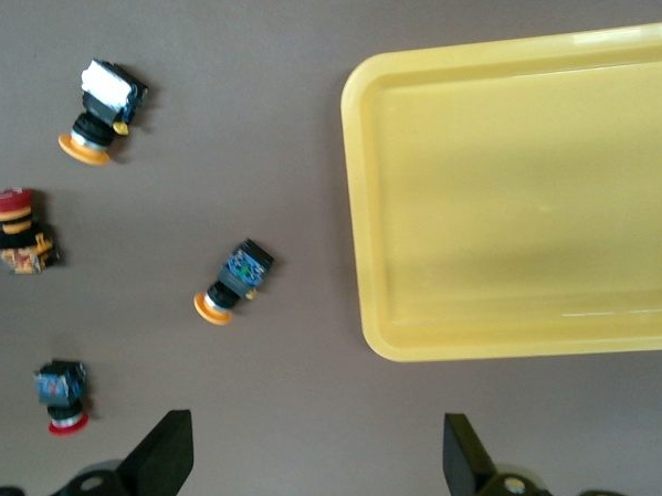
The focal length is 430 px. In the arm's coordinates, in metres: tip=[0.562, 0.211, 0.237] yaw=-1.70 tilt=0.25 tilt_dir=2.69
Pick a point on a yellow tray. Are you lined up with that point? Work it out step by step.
Yellow tray: at (524, 200)
Where the gripper would land: (354, 251)
Offset right in the picture ≈ 0.145 m
Offset up in the picture ≈ 0.037 m
Picture right, in the arm's axes = (cos(yaw), sin(yaw)) = (cos(-1.70), sin(-1.70)) = (-0.129, -0.992)
Picture up, in the arm's axes = (-sin(yaw), cos(yaw)) = (0.992, -0.129)
Move = offset right × picture right + offset up × picture up = 0.145 × (-0.129, -0.992) + 0.037 × (0.992, -0.129) = (0.018, -0.149) m
New position = tip + move = (0.562, 0.211) + (0.018, -0.149) = (0.580, 0.062) m
Length of the move = √(0.018² + (-0.149)²) = 0.150 m
Lined up (within 0.02 m)? 0.150 ≥ 0.02, so no
